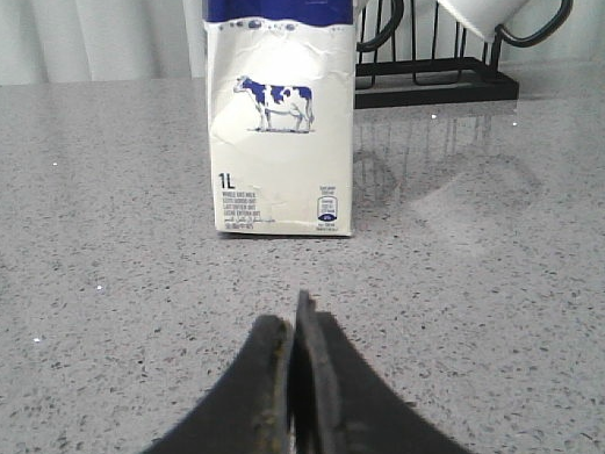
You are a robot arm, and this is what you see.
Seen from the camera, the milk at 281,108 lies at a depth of 0.276 m.
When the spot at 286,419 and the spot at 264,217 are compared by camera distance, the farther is the spot at 264,217.
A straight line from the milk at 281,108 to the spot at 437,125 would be 0.242 m long.
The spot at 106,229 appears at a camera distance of 0.333 m.
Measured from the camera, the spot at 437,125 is 0.482 m away.
